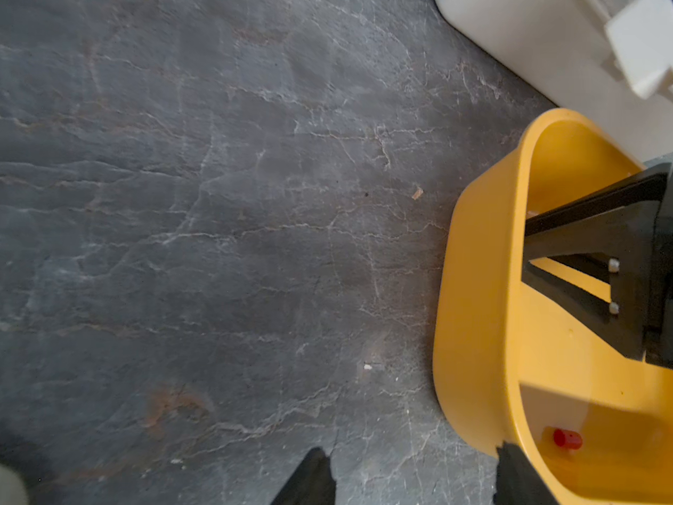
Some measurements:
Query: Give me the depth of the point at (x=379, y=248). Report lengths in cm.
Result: Approx. 17.6 centimeters.
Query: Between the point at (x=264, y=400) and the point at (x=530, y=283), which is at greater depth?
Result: The point at (x=530, y=283).
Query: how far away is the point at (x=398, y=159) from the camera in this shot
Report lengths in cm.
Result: Approx. 19.2 centimeters.
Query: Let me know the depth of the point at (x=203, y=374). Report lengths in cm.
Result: Approx. 14.0 centimeters.
